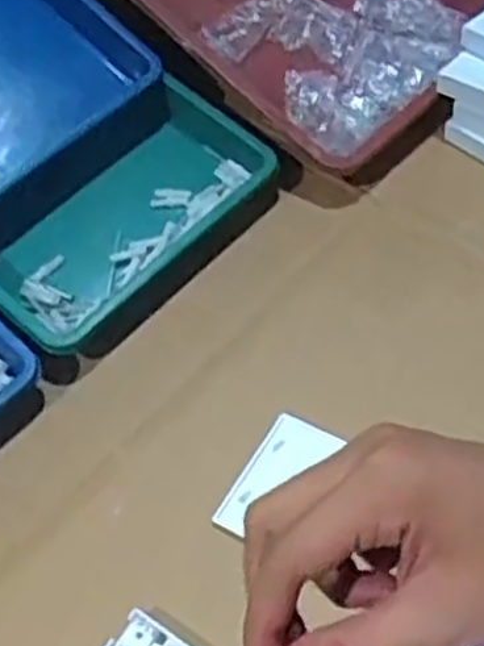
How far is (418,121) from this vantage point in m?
0.730

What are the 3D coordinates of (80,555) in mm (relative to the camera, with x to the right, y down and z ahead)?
(-100, 144, 581)

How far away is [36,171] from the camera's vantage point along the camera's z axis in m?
0.743

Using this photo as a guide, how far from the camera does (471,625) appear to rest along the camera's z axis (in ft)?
0.985

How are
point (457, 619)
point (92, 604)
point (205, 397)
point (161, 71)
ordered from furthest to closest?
point (161, 71) > point (205, 397) > point (92, 604) > point (457, 619)

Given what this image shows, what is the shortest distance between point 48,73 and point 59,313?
0.221 metres

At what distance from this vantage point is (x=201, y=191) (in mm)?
722

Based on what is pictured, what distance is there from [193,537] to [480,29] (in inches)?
17.10

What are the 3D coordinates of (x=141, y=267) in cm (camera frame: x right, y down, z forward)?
(-7.5, -4.2, 68.4)

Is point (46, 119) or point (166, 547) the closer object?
point (166, 547)

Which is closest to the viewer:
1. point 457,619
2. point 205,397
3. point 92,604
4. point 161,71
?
point 457,619

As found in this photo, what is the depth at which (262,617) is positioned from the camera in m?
0.318

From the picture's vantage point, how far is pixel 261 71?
0.751 metres

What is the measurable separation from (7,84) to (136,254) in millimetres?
193

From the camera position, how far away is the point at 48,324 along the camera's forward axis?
659mm

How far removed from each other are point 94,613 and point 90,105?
15.77 inches

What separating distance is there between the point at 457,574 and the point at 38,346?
411mm

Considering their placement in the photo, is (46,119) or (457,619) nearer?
(457,619)

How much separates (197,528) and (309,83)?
38.4 centimetres

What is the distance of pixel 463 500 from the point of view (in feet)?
0.976

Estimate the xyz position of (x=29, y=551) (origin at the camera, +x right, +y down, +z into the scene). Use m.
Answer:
(-0.132, 0.143, 0.587)

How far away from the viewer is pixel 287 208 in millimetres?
720

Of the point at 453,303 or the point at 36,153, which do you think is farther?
the point at 36,153
